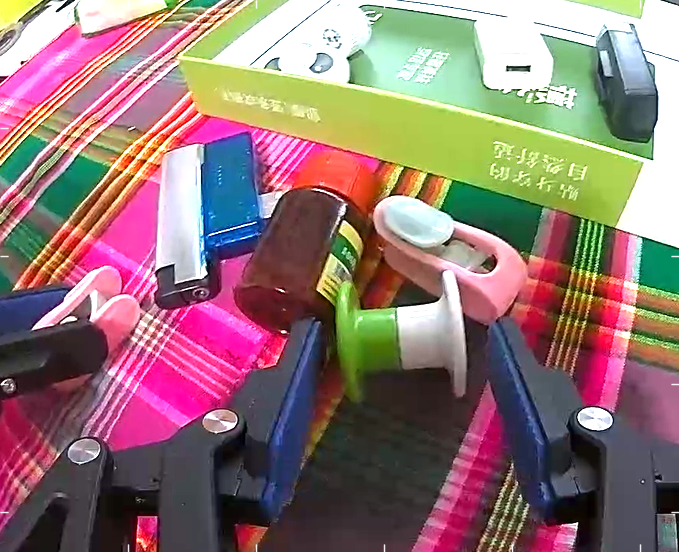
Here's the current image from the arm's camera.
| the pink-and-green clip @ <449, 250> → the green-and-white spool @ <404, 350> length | 3.5 centimetres. |
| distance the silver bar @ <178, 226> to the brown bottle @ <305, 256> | 6.9 centimetres. |
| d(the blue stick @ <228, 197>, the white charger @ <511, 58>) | 13.7 centimetres. |
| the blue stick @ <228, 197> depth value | 17.0 centimetres. |
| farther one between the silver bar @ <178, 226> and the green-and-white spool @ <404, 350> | The silver bar. |
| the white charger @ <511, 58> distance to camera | 18.4 centimetres. |
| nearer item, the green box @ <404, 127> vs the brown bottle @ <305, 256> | The brown bottle. |
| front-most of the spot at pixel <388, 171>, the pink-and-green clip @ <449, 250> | The pink-and-green clip @ <449, 250>. |
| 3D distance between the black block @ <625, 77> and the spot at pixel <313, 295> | 15.5 centimetres. |
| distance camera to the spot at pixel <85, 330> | 13.5 centimetres. |
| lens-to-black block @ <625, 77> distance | 15.6 centimetres. |
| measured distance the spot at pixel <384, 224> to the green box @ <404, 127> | 4.4 centimetres. |
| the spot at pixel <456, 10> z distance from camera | 24.6 centimetres. |
